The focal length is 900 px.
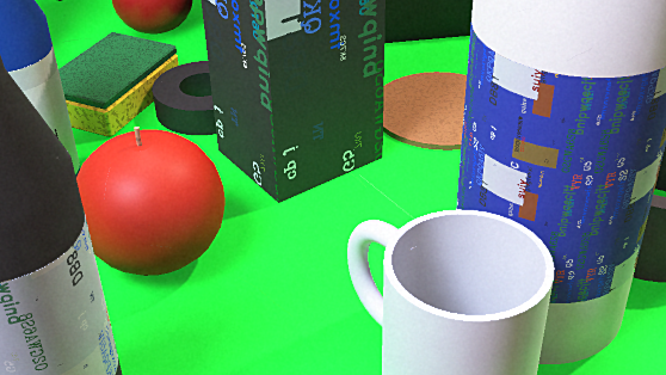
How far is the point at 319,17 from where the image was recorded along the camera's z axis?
1.580ft

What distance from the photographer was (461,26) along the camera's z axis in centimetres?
69.7

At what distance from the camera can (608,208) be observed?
372 mm

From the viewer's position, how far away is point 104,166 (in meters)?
0.446

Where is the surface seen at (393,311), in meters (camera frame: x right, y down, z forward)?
(0.024, 0.049, 0.355)

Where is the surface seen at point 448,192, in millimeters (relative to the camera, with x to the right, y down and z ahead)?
(69, 3, 537)

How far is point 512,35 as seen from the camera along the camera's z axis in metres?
0.340

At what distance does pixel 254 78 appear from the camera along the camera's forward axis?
496 millimetres

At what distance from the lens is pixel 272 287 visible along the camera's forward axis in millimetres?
473

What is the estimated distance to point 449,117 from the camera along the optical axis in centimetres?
59.8

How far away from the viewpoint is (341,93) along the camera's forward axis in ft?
1.702

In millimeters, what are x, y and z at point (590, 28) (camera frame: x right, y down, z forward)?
(93, -57, 322)
